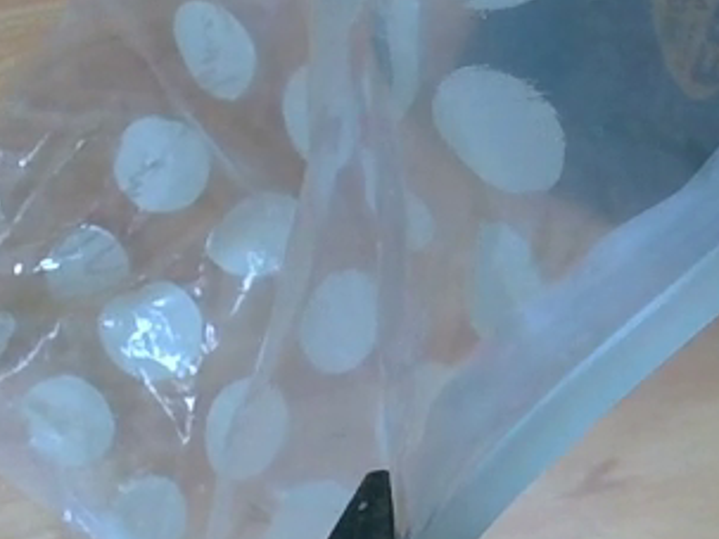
(1) Estimate the camera's range to the bag at (x=228, y=286). I need it in inches.
Solution: That's 12.0 inches.
(2) Looking at this photo, what's the depth of point (x=88, y=376), in inches?
Solution: Estimated at 11.9 inches.
(3) Distance of point (x=155, y=115) from the lens, in inches?
Solution: Approximately 12.1 inches.
(4) Tell me how far into the scene point (x=115, y=478) sits, measured from the camera. I need it in inches.
Solution: I'd say 12.0 inches.
(5) From this vantage point, how far off is point (x=271, y=86), in inches?
Solution: It's roughly 12.1 inches from the lens.
(6) Give an estimate of the distance between point (x=115, y=478) and point (x=271, y=86). I need it in inches.
Solution: Best guess: 5.4 inches.
